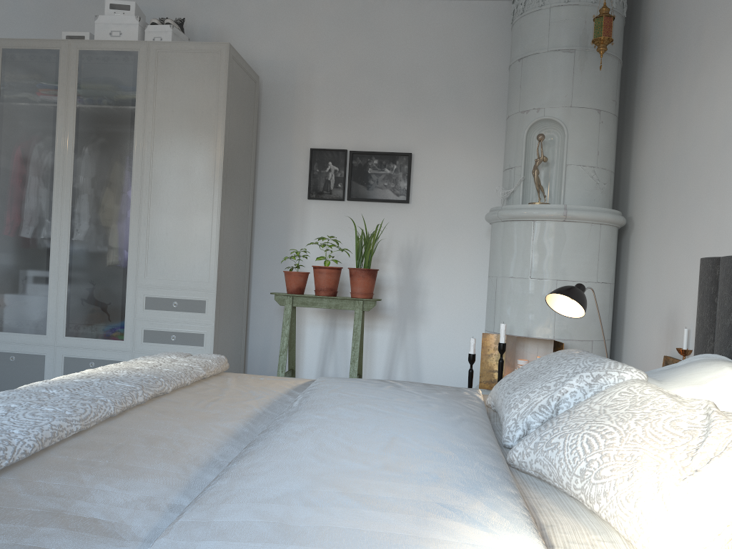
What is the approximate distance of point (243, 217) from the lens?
4.03 metres

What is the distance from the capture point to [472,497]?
3.31 ft

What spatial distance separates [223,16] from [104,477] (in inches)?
155

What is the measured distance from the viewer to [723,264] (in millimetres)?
2050

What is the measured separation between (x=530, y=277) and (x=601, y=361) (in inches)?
74.4

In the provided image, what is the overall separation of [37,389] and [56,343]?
2442 millimetres

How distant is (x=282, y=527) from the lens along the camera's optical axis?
34.8 inches

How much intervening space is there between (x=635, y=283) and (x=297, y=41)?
266 cm

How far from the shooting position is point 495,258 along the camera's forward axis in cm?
361

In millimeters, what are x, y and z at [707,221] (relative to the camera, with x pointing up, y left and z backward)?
(264, -1387, -2576)

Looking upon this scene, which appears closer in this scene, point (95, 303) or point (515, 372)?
point (515, 372)

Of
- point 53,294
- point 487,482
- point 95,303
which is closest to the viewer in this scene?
point 487,482

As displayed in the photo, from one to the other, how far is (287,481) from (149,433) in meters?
0.47

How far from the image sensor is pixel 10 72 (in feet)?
20.7

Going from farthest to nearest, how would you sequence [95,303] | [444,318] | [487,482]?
[95,303] > [444,318] > [487,482]

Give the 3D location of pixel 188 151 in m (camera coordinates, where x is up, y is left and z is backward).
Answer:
(0.77, 1.01, -3.61)

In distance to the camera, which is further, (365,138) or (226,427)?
(365,138)

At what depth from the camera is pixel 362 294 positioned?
3.72m

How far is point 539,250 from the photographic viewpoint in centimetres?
338

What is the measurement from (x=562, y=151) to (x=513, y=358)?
1191 mm

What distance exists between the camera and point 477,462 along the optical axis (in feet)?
3.83

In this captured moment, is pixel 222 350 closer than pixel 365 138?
Yes

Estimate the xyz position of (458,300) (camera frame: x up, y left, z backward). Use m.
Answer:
(-0.10, -0.61, -4.19)
